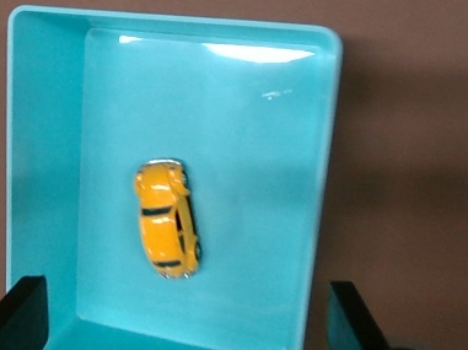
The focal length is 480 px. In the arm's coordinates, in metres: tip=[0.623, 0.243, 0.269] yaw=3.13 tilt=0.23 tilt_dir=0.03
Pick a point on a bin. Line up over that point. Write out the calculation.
Bin: pixel (43, 195)
Where the gripper would land: (277, 167)
Error right in the picture ≈ -0.200 m
Error up in the picture ≈ -0.020 m
Picture right, in the arm's axes = (cos(yaw), sin(yaw)) = (cos(3.13), sin(3.13)) = (-1.000, 0.012)
Picture up, in the arm's axes = (-sin(yaw), cos(yaw)) = (-0.012, -1.000)
Move = error right × picture right + error up × picture up = -0.200 × (-1.000, 0.012) + (-0.020) × (-0.012, -1.000) = (0.200, 0.018) m
New position = tip + move = (0.623, 0.243) + (0.200, 0.018) = (0.823, 0.261) m
Distance to move = √(0.200² + 0.018²) = 0.201 m
Lined up already (within 0.02 m)? 0.201 ≥ 0.02, so no
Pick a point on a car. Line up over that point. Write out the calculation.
Car: pixel (165, 217)
Where the gripper would land: (277, 167)
Error right in the picture ≈ -0.096 m
Error up in the picture ≈ -0.042 m
Picture right, in the arm's axes = (cos(yaw), sin(yaw)) = (cos(3.13), sin(3.13)) = (-1.000, 0.012)
Picture up, in the arm's axes = (-sin(yaw), cos(yaw)) = (-0.012, -1.000)
Move = error right × picture right + error up × picture up = -0.096 × (-1.000, 0.012) + (-0.042) × (-0.012, -1.000) = (0.097, 0.041) m
New position = tip + move = (0.623, 0.243) + (0.097, 0.041) = (0.720, 0.284) m
Distance to move = √(0.097² + 0.041²) = 0.105 m
Lined up already (within 0.02 m)? 0.105 ≥ 0.02, so no
